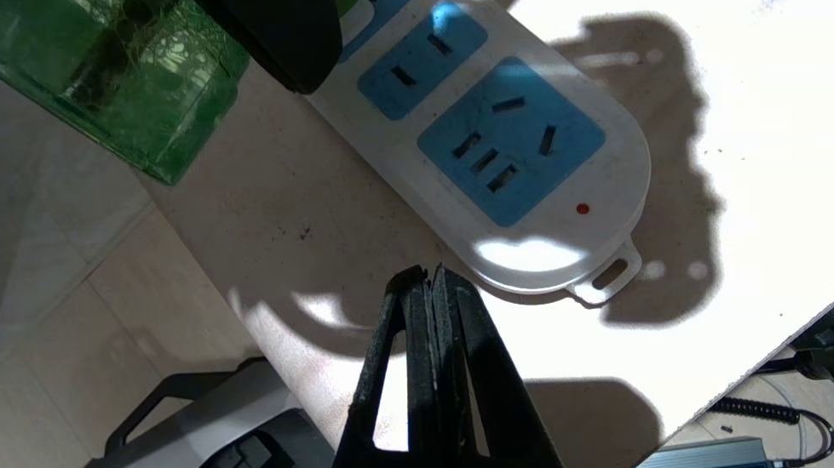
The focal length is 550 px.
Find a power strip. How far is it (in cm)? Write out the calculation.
Location: (493, 135)
Edges: (424, 218), (566, 61)
Apparent size = √((566 - 424)² + (218 - 61)²) = 212 px
True size ≈ 5.7 cm
Distance from the camera = focal length × true size / apparent size = 550 × 5.7 / 212 = 14.8 cm
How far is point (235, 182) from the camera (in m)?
0.192
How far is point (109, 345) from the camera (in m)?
1.065
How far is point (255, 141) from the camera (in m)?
0.193
